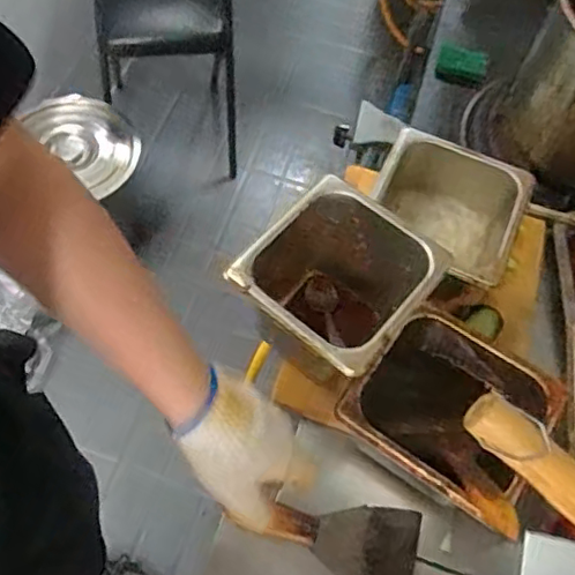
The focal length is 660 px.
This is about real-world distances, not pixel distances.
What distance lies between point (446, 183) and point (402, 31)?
130.2cm

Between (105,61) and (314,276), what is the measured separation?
110.8cm

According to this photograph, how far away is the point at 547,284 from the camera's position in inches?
32.69

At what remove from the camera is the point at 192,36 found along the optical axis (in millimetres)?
1396

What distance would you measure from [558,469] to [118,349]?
299 millimetres

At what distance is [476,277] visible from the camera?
2.278ft

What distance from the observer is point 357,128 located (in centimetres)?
107.2

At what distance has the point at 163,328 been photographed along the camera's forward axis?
49.7 cm

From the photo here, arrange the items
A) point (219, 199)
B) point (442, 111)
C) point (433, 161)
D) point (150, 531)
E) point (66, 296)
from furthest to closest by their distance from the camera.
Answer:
point (219, 199) > point (150, 531) > point (442, 111) > point (433, 161) > point (66, 296)

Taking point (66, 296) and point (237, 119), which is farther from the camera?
point (237, 119)

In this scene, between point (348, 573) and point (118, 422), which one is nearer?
point (348, 573)

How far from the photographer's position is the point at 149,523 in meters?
1.383

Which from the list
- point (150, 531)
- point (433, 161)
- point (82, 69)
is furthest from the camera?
point (82, 69)

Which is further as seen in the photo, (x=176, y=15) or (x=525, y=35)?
(x=176, y=15)

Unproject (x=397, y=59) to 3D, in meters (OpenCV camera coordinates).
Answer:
(0.316, -0.664, 1.951)

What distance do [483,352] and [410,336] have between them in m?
0.071

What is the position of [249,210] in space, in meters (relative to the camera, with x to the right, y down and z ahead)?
(-0.103, -0.207, 1.775)

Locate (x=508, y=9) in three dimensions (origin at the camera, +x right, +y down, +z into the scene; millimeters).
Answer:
(397, -504, 1234)

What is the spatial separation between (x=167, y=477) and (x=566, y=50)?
44.20 inches

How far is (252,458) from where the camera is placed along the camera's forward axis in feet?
1.734

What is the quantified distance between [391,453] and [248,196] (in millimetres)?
1267

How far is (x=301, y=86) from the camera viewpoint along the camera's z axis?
1.965m

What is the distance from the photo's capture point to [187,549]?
1.385 metres
